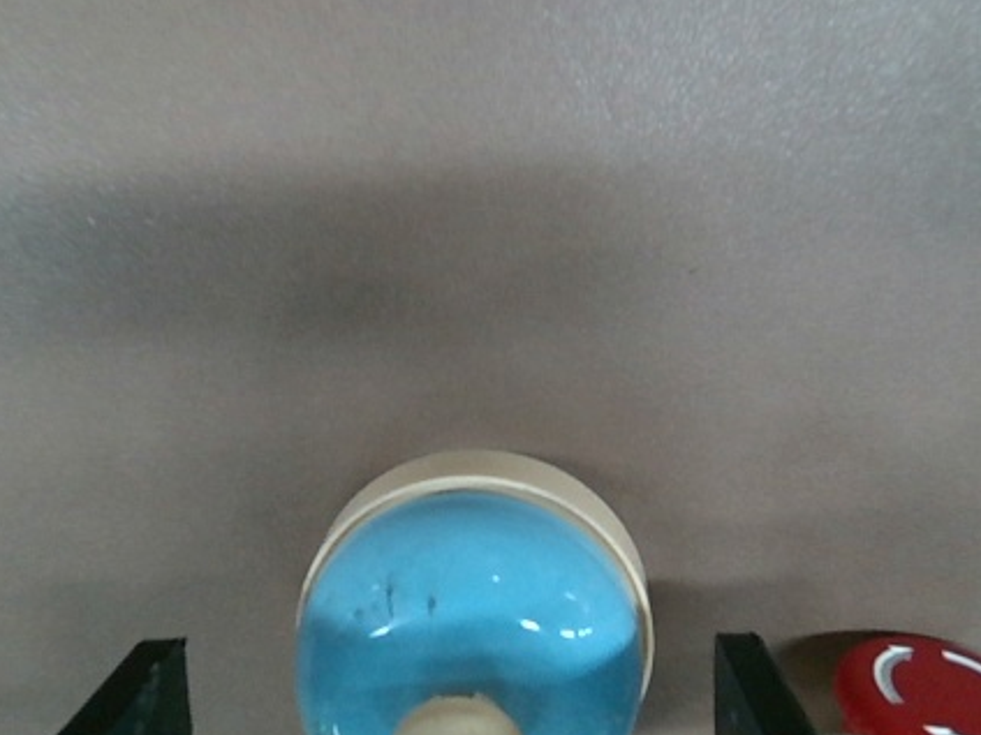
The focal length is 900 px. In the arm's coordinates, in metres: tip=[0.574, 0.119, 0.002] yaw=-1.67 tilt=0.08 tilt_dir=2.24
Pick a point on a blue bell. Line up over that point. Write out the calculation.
Blue bell: pixel (473, 673)
Where the gripper would land: (450, 652)
Error right in the picture ≈ 0.008 m
Error up in the picture ≈ 0.014 m (measured parallel to the ground, though from here the point appears below the landing spot)
Picture right, in the arm's axes = (cos(yaw), sin(yaw)) = (cos(-1.67), sin(-1.67)) = (-0.099, -0.995)
Picture up, in the arm's axes = (-sin(yaw), cos(yaw)) = (0.995, -0.099)
Move = error right × picture right + error up × picture up = 0.008 × (-0.099, -0.995) + 0.014 × (0.995, -0.099) = (0.013, -0.009) m
Target = tip + move = (0.574, 0.119) + (0.013, -0.009) = (0.587, 0.110) m
Length of the move = √(0.013² + (-0.009)²) = 0.016 m
Lined up to begin with (within 0.02 m)? 0.016 < 0.02, so yes
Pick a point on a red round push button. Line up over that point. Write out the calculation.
Red round push button: pixel (956, 708)
Where the gripper would land: (450, 652)
Error right in the picture ≈ 0.087 m
Error up in the picture ≈ -0.001 m
Picture right, in the arm's axes = (cos(yaw), sin(yaw)) = (cos(-1.67), sin(-1.67)) = (-0.099, -0.995)
Picture up, in the arm's axes = (-sin(yaw), cos(yaw)) = (0.995, -0.099)
Move = error right × picture right + error up × picture up = 0.087 × (-0.099, -0.995) + (-0.001) × (0.995, -0.099) = (-0.010, -0.086) m
Target = tip + move = (0.574, 0.119) + (-0.010, -0.086) = (0.564, 0.033) m
Length of the move = √((-0.010)² + (-0.086)²) = 0.087 m
Lined up to begin with (within 0.02 m)? 0.087 ≥ 0.02, so no
